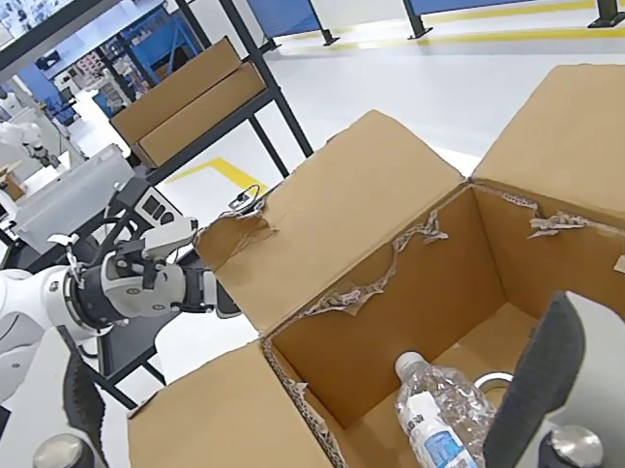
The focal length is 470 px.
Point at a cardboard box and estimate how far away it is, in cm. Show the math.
Position in the image: (233, 92)
Edges: (141, 158), (258, 73)
Size in the image = √((258 - 141)² + (158 - 73)²) = 145 px
True size ≈ 29.9 cm
Depth = focal length × true size / size in the image = 470 × 29.9 / 145 = 96.9 cm
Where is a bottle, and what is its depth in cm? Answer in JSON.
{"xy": [443, 411], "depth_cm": 37.5}
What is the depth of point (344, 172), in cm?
47.2
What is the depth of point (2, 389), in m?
0.454
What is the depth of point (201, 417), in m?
0.325
